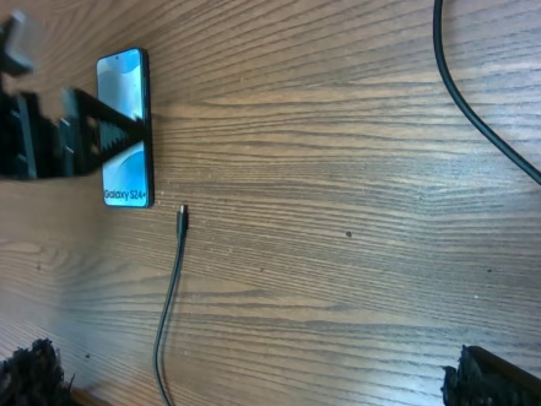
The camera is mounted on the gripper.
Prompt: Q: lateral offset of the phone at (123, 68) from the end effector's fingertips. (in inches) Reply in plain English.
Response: With respect to the gripper tips, the lateral displacement of the phone at (123, 68) is 5.7 in to the left.

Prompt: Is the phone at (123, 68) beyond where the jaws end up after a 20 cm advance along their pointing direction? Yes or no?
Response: yes

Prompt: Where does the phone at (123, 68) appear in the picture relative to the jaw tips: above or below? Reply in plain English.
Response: The phone at (123, 68) appears above the jaw tips in the picture.

